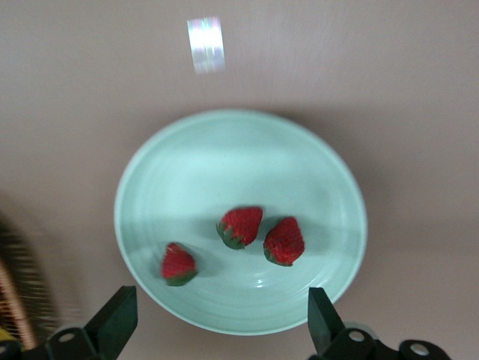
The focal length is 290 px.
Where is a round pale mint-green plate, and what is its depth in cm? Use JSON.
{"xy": [224, 149], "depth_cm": 22.5}
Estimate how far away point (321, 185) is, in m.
0.226
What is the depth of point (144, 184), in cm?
23.0
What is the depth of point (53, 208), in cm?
26.5
